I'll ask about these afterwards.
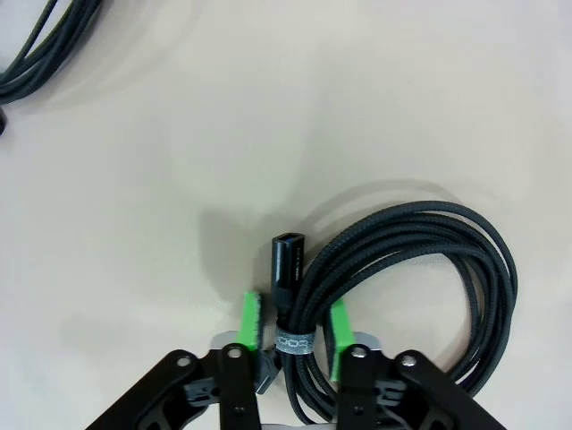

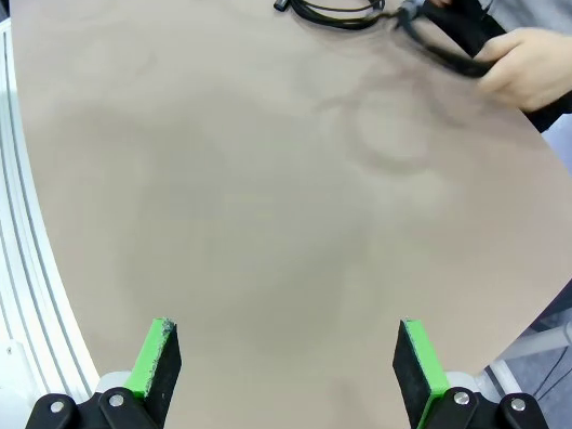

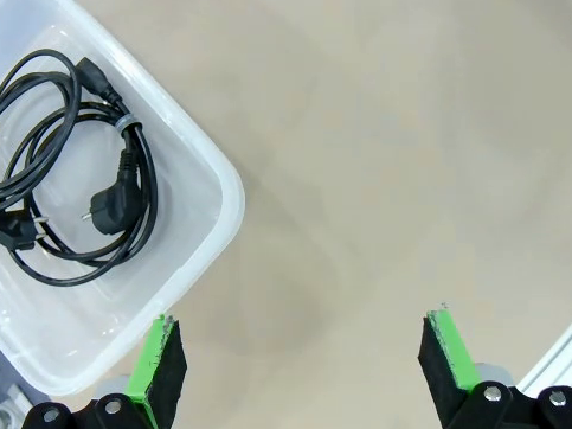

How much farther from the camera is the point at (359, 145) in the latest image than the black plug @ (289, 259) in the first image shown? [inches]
8.7 in
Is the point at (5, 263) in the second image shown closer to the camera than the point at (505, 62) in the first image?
no
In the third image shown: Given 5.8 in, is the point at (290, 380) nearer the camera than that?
no
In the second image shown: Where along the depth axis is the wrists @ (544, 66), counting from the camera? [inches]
12.9 in
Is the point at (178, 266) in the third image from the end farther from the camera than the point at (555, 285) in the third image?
no
